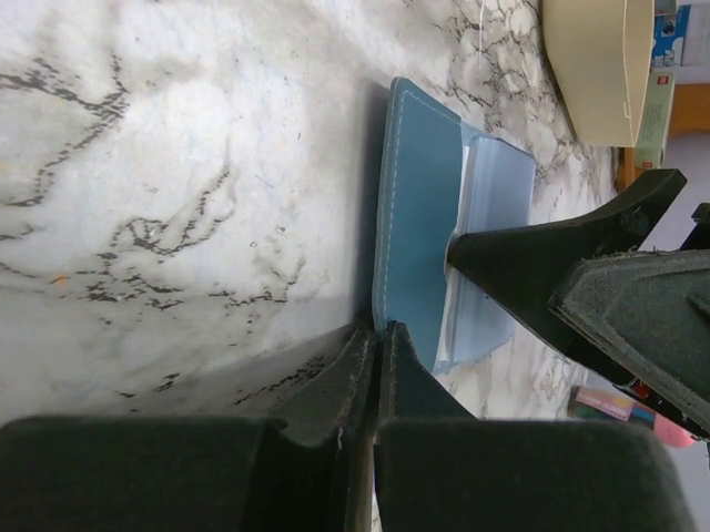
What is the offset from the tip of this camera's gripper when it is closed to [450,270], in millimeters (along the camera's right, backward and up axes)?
(30, -39, 19)

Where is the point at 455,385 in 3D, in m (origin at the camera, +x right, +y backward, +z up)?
(0.049, -0.228, -0.058)

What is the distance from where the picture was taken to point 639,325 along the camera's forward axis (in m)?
0.114

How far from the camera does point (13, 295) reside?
0.242 ft

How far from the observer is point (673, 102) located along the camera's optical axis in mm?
621

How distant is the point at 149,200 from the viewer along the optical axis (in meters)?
0.088

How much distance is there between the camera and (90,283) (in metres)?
0.082

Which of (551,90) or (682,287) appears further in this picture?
(551,90)

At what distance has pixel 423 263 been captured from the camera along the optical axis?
16.6cm

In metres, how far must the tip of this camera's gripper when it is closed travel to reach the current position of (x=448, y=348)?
0.059

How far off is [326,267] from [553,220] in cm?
26.5

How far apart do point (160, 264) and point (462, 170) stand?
0.120m

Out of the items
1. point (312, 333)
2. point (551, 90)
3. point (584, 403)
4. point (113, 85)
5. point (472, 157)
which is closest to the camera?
point (113, 85)

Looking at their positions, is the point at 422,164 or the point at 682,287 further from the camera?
the point at 422,164

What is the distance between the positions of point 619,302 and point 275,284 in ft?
0.276

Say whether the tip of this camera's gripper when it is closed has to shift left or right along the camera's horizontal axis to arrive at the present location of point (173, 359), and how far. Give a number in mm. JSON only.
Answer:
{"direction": "left", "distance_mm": 43}

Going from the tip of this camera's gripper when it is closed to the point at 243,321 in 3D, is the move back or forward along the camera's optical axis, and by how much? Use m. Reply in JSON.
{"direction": "back", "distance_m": 0.038}

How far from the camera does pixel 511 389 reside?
0.320 meters

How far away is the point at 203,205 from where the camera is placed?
9.7 cm

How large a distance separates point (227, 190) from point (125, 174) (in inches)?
0.84

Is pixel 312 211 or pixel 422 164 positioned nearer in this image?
pixel 312 211

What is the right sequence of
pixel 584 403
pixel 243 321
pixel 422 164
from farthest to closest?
pixel 584 403
pixel 422 164
pixel 243 321

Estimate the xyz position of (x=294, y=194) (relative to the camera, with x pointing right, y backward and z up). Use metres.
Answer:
(-0.014, -0.118, 0.017)

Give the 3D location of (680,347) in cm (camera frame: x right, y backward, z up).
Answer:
(8.4, -11.6, -2.1)

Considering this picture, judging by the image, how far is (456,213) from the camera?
0.591 ft

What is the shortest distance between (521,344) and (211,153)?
10.93 inches
